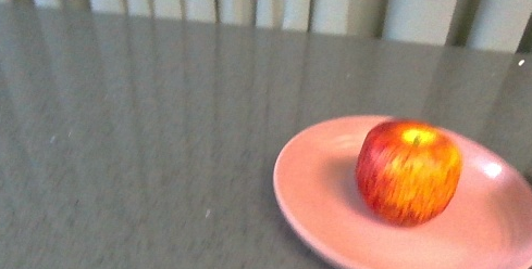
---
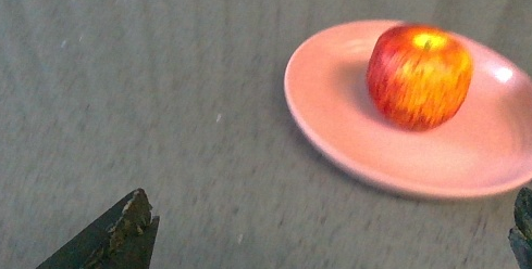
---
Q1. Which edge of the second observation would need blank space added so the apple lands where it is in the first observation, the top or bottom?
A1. top

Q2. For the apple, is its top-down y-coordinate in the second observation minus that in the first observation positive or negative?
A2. negative

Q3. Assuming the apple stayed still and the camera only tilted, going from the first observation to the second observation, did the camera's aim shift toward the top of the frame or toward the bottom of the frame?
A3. toward the bottom of the frame

